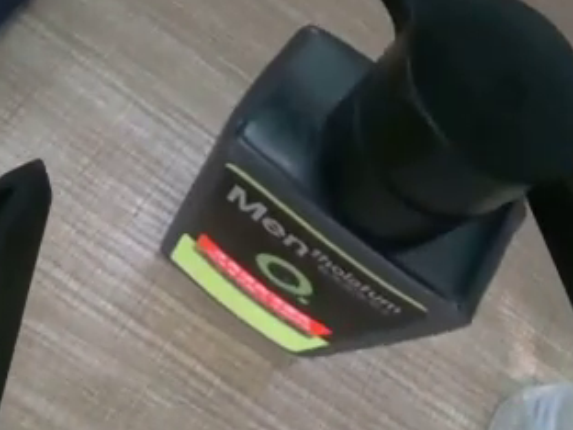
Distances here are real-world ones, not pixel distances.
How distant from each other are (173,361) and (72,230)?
5.4 centimetres

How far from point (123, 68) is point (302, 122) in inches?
4.77

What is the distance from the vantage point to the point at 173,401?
185mm

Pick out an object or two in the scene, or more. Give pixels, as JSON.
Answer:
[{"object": "pump bottle", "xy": [386, 193]}]

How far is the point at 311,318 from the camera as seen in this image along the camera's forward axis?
0.535 ft

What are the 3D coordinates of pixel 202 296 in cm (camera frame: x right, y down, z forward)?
(-2.8, 2.7, 19.6)

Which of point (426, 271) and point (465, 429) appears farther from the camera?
point (465, 429)

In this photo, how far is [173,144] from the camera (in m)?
0.210

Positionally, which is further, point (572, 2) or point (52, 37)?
point (572, 2)

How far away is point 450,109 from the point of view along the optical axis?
0.281 ft

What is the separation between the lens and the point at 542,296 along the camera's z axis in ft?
0.790

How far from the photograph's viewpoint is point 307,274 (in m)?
0.141

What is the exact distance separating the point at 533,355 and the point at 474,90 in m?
0.173

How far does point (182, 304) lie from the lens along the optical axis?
0.194m

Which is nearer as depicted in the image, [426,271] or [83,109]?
[426,271]

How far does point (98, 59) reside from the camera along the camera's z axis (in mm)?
209

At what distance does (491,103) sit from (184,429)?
14.0 centimetres

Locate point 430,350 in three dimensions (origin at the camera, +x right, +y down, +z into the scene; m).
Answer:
(0.051, 0.049, 0.220)
